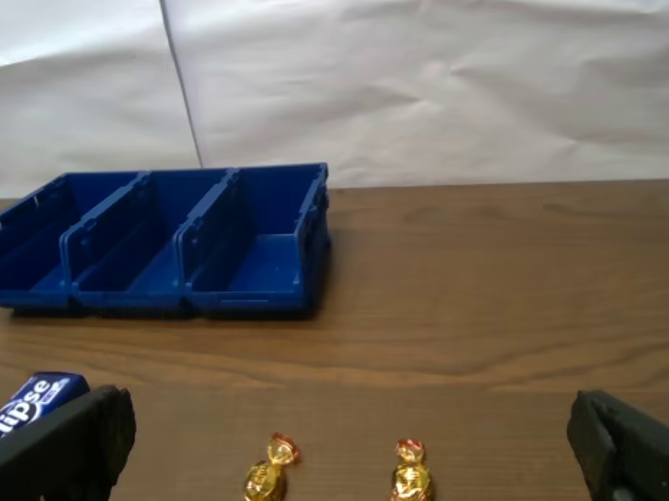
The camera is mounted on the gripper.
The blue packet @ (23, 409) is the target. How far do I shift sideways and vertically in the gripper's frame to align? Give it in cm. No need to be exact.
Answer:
Go 21 cm left and 16 cm down.
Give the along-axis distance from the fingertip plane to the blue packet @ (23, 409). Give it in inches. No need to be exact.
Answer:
Close to 5 in.
